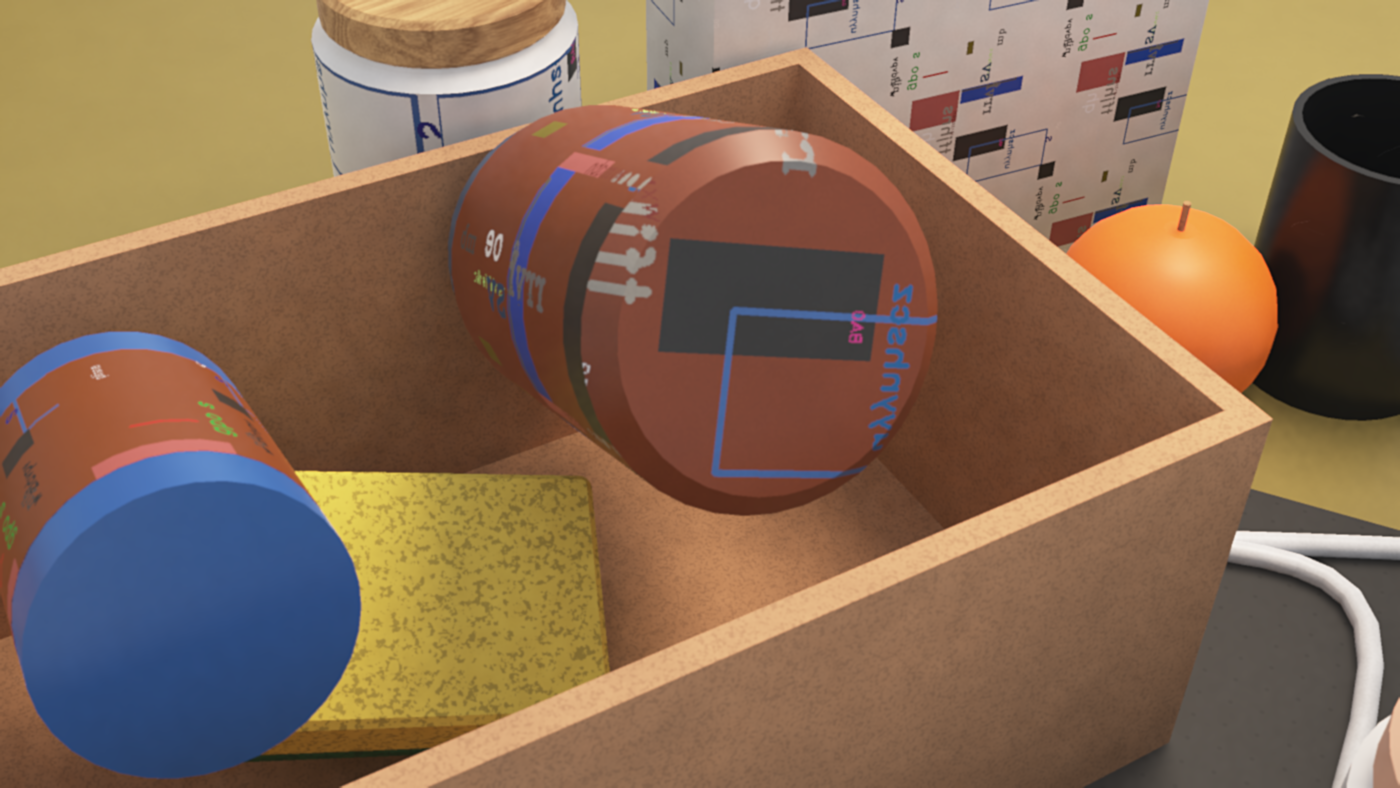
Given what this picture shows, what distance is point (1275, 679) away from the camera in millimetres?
463

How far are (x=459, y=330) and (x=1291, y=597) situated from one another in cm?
26.6

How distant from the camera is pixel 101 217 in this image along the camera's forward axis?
2.089 ft

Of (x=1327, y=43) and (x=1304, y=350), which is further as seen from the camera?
(x=1327, y=43)

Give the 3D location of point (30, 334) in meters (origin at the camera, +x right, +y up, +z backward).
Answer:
(-0.173, 0.015, -0.414)

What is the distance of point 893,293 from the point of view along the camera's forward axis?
1.160ft

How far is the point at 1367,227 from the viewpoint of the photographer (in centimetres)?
50.3

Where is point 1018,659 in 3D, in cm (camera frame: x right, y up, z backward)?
(7.4, -6.2, -37.3)

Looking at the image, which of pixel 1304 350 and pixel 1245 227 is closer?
pixel 1304 350

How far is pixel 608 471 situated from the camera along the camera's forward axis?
523 millimetres

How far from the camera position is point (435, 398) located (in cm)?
49.7

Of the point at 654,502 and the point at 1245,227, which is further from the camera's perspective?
the point at 1245,227

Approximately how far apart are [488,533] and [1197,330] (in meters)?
0.23

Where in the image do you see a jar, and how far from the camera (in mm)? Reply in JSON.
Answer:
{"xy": [700, 298], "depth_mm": 336}

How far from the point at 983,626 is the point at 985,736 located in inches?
1.76

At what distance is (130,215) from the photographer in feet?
2.09

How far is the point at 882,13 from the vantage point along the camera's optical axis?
50.6 cm

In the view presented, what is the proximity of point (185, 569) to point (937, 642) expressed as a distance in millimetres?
158
